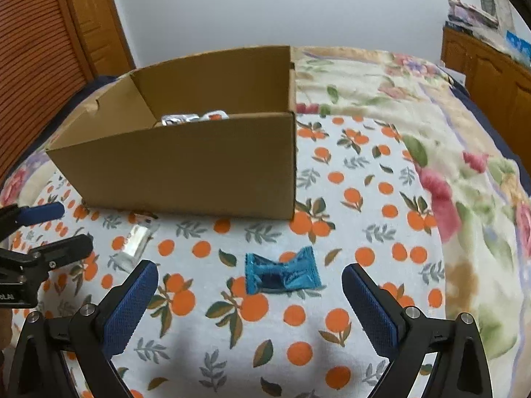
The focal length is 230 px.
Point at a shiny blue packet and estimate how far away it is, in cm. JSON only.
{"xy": [267, 275], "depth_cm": 18.3}
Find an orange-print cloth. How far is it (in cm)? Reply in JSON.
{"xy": [214, 356], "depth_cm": 15.3}
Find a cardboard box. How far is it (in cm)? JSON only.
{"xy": [234, 166], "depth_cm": 18.0}
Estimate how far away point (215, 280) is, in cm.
20.1
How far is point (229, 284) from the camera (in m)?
0.196
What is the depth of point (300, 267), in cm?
18.3
